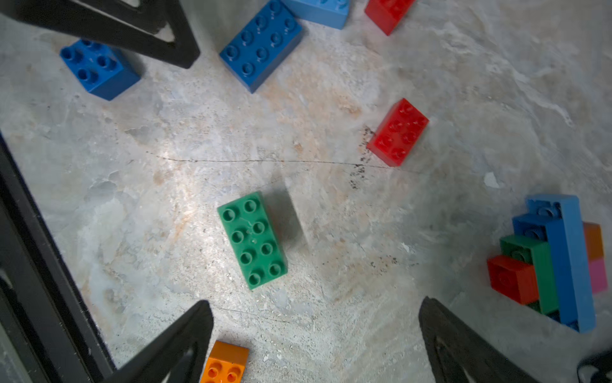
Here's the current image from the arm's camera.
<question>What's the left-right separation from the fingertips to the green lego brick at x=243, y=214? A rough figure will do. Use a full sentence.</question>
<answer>The off-center distance of the green lego brick at x=243, y=214 from the gripper centerline is 2 inches left.</answer>
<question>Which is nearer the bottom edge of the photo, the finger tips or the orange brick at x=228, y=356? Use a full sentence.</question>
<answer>The orange brick at x=228, y=356 is closer to the bottom edge than the finger tips.</answer>
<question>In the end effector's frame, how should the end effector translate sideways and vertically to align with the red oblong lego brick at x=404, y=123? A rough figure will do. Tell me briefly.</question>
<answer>Shift 3 inches right and 2 inches up.</answer>
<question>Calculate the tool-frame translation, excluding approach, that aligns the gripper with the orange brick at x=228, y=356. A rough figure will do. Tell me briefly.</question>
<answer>You'd move 3 inches left and 5 inches down.</answer>
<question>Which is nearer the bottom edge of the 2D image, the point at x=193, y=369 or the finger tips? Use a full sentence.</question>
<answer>The point at x=193, y=369 is closer to the bottom edge than the finger tips.</answer>
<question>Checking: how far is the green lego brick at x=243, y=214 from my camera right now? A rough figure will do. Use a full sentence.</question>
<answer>The distance from the camera to the green lego brick at x=243, y=214 comes out to 6 inches.</answer>
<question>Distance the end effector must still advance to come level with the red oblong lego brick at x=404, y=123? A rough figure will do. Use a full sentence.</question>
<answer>The forward offset of the red oblong lego brick at x=404, y=123 from the gripper's fingertips along the approach axis is 5 inches.</answer>
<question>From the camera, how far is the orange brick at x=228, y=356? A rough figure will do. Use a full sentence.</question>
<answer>The distance between the lens and the orange brick at x=228, y=356 is 7 inches.</answer>
